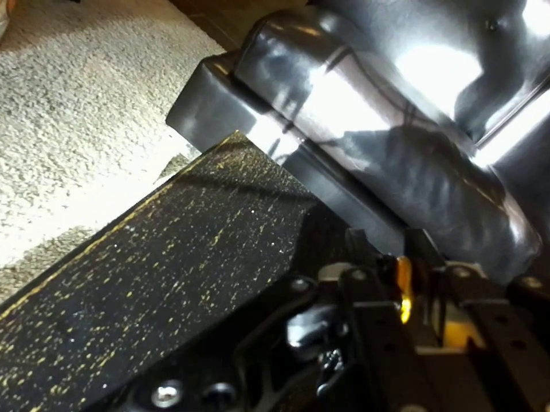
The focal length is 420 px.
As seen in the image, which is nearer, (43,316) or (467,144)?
(43,316)

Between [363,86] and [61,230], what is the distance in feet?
1.673

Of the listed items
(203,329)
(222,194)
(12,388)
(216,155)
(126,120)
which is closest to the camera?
(12,388)

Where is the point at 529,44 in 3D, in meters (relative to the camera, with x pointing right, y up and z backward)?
(0.617, 0.393, -0.974)

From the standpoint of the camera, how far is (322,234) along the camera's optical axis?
301 millimetres

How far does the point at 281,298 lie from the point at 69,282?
0.101 meters

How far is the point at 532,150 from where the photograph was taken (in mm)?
1076

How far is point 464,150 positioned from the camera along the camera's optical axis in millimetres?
790

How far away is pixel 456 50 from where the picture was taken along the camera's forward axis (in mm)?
1043

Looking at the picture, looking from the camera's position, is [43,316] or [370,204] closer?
[43,316]

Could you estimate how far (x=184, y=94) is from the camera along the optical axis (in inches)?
28.16

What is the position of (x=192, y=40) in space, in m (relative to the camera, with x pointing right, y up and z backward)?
(-0.256, 0.522, -1.357)

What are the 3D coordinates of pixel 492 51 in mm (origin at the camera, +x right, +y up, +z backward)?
(546, 387, -1012)

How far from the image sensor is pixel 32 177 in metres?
0.698

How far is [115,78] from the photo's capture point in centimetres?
98.7

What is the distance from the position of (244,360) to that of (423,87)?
1.152m

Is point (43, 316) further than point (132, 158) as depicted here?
No

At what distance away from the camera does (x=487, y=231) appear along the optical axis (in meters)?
0.667

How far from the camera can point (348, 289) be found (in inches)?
4.65

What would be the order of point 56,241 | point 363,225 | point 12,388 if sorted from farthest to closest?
point 363,225, point 56,241, point 12,388

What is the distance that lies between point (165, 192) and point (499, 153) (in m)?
1.116

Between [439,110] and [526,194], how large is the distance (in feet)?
1.208

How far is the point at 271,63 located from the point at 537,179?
34.29 inches
